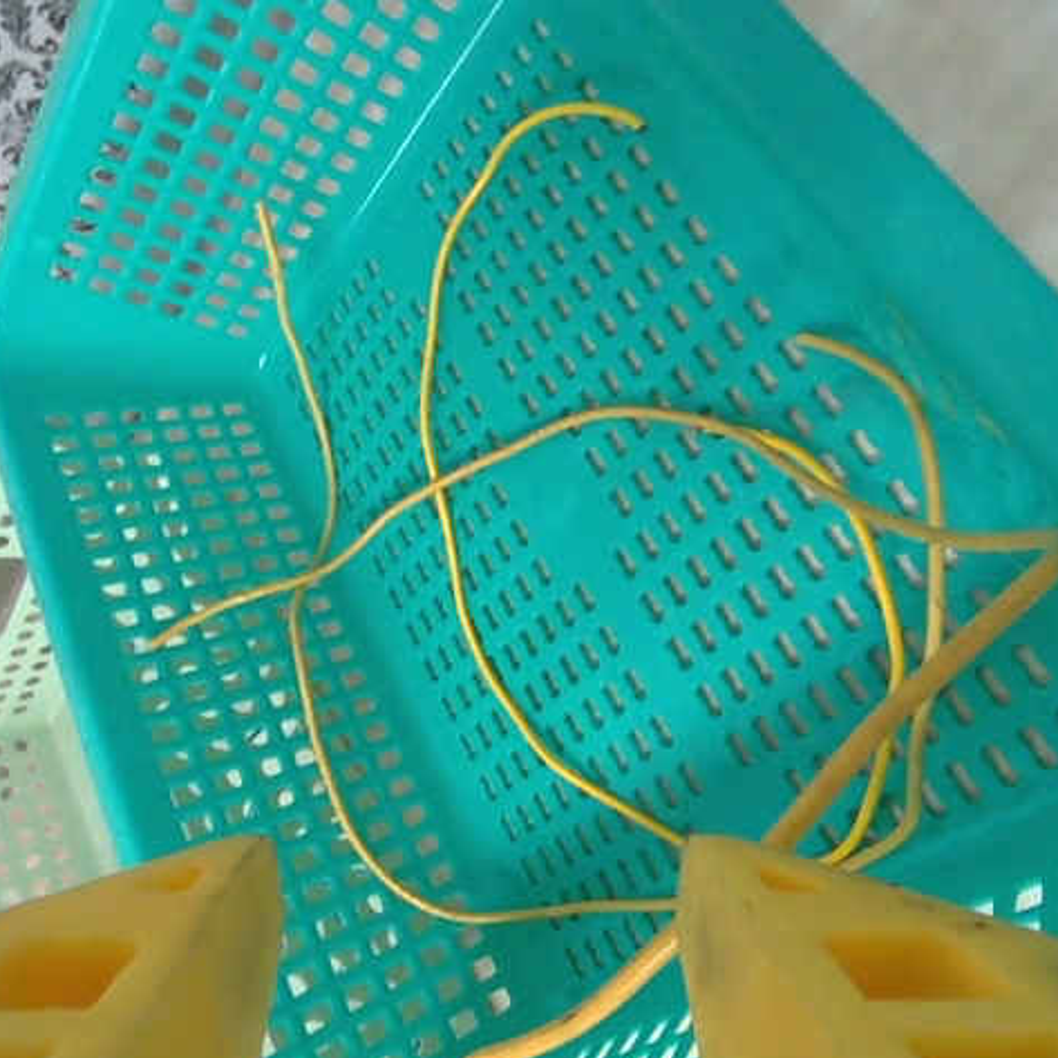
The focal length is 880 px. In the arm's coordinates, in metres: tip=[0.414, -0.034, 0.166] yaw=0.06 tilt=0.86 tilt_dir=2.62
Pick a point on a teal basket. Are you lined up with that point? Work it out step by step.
Teal basket: pixel (676, 609)
Going straight down, the gripper lands at: (930, 688)
Gap right in the picture ≈ -0.065 m
Gap up in the picture ≈ 0.015 m
Picture right, in the arm's axes = (cos(yaw), sin(yaw)) = (cos(0.06), sin(0.06)) = (0.998, 0.060)
Picture up, in the arm's axes = (-sin(yaw), cos(yaw)) = (-0.060, 0.998)
Move = gap right · picture right + gap up · picture up = -0.065 · (0.998, 0.060) + 0.015 · (-0.060, 0.998) = (-0.066, 0.011) m
Target = tip + move = (0.414, -0.034) + (-0.066, 0.011) = (0.348, -0.023) m
Distance to move = √((-0.066)² + 0.011²) = 0.067 m
Lined up (within 0.02 m)? 0.067 ≥ 0.02, so no
